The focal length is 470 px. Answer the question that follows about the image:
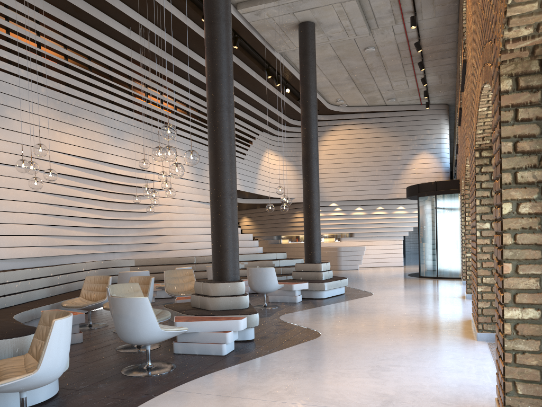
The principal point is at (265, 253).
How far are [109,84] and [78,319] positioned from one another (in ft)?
18.3

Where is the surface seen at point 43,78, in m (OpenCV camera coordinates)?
(-3.71, -2.93, 7.80)

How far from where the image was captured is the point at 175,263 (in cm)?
1123

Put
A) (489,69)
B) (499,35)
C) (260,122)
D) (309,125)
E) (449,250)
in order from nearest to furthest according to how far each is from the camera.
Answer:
(499,35) → (489,69) → (309,125) → (449,250) → (260,122)

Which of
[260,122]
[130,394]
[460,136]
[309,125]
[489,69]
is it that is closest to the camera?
[489,69]

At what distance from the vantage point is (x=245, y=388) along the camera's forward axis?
12.9 ft

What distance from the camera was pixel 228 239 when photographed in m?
6.26

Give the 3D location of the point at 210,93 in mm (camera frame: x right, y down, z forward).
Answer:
(-737, -2148, 6232)

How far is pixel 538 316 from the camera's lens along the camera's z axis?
2.69m

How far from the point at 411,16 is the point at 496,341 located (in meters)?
9.26

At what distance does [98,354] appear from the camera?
17.5ft

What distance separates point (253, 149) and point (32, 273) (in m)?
9.98

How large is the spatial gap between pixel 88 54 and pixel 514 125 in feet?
27.6

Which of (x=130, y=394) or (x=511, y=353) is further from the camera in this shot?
(x=130, y=394)

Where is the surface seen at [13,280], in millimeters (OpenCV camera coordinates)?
(-3788, 399, 7012)

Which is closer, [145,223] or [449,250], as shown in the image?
[145,223]

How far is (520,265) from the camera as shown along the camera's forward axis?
272cm

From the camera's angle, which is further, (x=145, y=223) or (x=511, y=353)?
(x=145, y=223)

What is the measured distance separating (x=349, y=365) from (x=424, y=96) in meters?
13.3

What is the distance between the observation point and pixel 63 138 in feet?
26.8

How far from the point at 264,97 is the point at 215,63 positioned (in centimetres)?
899

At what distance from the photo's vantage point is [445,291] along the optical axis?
1025cm

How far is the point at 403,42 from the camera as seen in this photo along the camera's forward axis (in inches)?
464
